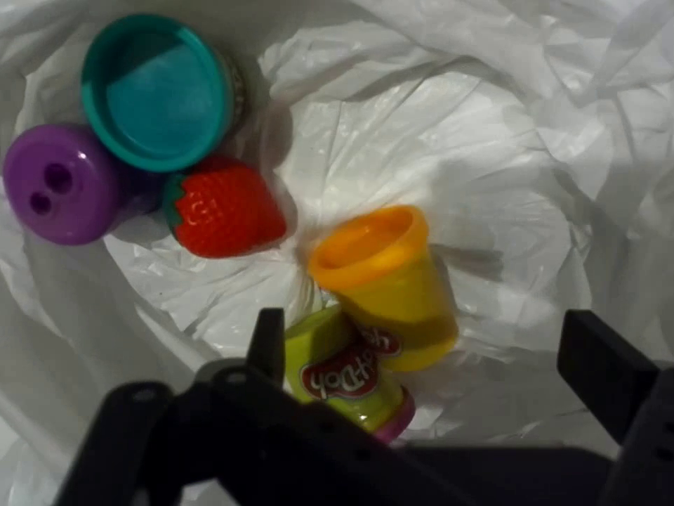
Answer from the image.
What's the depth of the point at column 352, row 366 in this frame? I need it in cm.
Estimated at 20.1 cm.
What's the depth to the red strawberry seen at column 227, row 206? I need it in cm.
Close to 19.7 cm.
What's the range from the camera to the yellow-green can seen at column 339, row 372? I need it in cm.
I'd estimate 19.7 cm.
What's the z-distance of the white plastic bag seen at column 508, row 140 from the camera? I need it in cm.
Somewhere near 21.0 cm.
